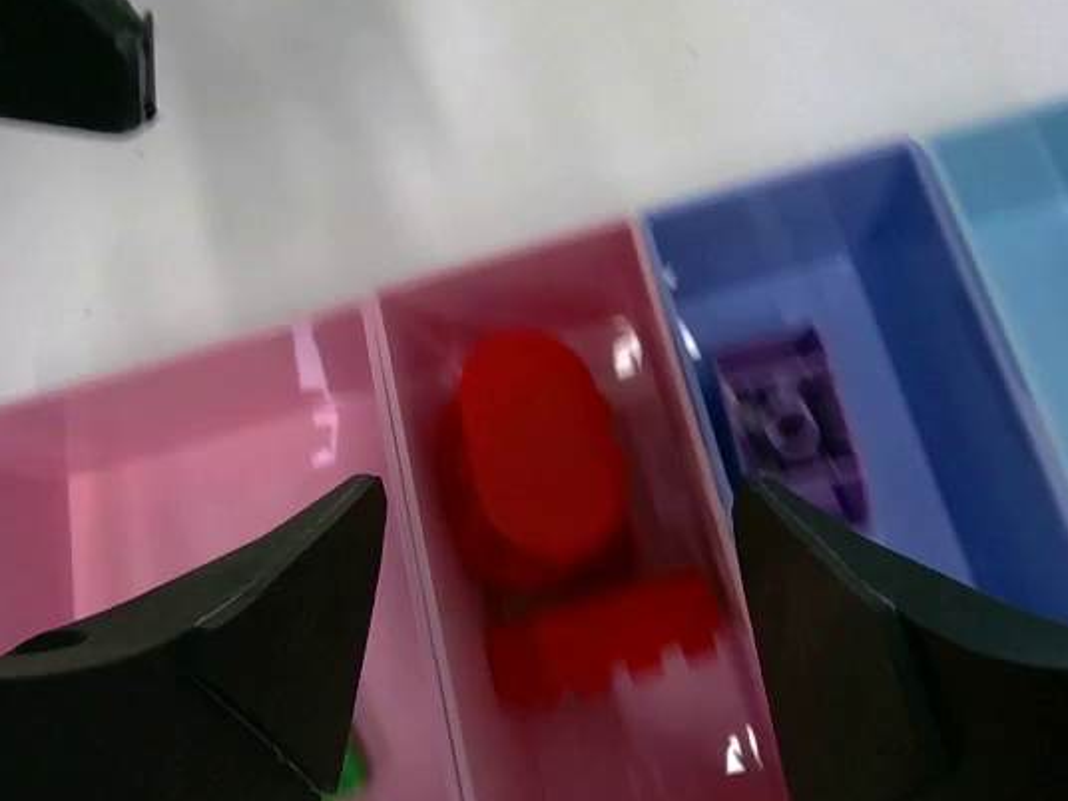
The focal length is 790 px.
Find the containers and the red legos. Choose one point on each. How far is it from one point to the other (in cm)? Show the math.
Containers: at (389, 413), depth ≈ 19.6 cm
Red legos: at (538, 463), depth ≈ 20.0 cm
Difference in the image plane ≈ 3.9 cm
Depth difference = 20.0 - 19.6 = 0.4 cm
Total distance = sqrt(difference in the image plane^2 + depth difference^2) = sqrt(3.9^2 + 0.4^2) = 3.9 cm
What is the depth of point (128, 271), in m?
0.304
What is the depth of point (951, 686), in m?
0.068
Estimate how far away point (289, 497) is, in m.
0.265
